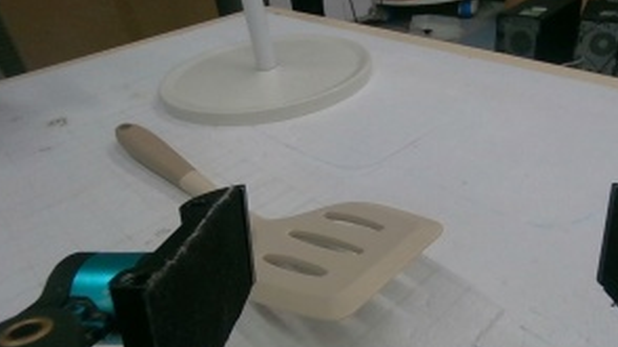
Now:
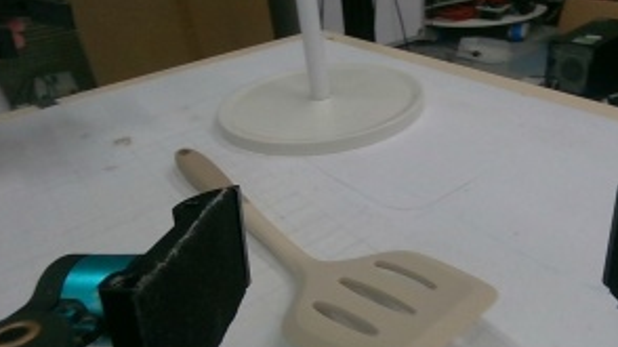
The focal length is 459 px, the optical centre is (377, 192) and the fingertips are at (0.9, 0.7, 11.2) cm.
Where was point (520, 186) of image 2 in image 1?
[468, 140]
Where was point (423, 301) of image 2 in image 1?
[370, 241]
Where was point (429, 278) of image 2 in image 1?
[376, 221]
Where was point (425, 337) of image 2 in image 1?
[372, 271]
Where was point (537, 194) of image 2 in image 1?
[484, 146]
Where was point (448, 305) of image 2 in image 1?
[394, 242]
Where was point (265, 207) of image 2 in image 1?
[214, 175]
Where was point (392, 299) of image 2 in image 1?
[340, 243]
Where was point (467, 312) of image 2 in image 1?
[413, 245]
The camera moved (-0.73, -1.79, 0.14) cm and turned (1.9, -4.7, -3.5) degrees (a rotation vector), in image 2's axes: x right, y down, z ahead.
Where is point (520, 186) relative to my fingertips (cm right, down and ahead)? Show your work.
In image 1: (468, 140)
Lens distortion: small
Corrected for the turn = (468, 140) rotated by (-1.9, 4.7, 3.5) degrees = (510, 161)
Parallax in y = 161 - 186 = -25 px
Pixels from centre = 161 - 192 = -31 px
Depth = (focal length * move down - pixels from centre * move ahead) / parallax = (459 * (-1.79) - (-31) * 0.14) / (-25) = (-821.61 - (-4.34)) / (-25) = -817.27 / (-25) = 32.7 cm
Right of the camera = (x - centre x) * depth / focal length = (520 - 377) * 32.7 / 459 = 10.2 cm
Down from the camera = (y - centre y) * depth / focal length = (186 - 192) * 32.7 / 459 = -0.4 cm
Offset = (right, down, depth) - fingertips = (10.2, -0.4, 32.7) - (0.9, 0.7, 11.2) = (9.3, -1.1, 21.5) cm
Is that point where the fingertips would close? no
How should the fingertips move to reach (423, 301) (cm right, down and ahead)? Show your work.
In image 1: (370, 241)
Lens distortion: small
Corrected for the turn = (370, 241) rotated by (-1.9, 4.7, 3.5) degrees = (404, 257)
Parallax in y = 257 - 301 = -44 px
Pixels from centre = 257 - 192 = 65 px
Depth = (focal length * move down - pixels from centre * move ahead) / parallax = (459 * (-1.79) - 65 * 0.14) / (-44) = (-821.61 - 9.1) / (-44) = -830.71 / (-44) = 18.9 cm
Right of the camera = (x - centre x) * depth / focal length = (423 - 377) * 18.9 / 459 = 1.9 cm
Down from the camera = (y - centre y) * depth / focal length = (301 - 192) * 18.9 / 459 = 4.5 cm
Offset = (right, down, depth) - fingertips = (1.9, 4.5, 18.9) - (0.9, 0.7, 11.2) = (1.0, 3.8, 7.7) cm
Is that point where the fingertips would close? no
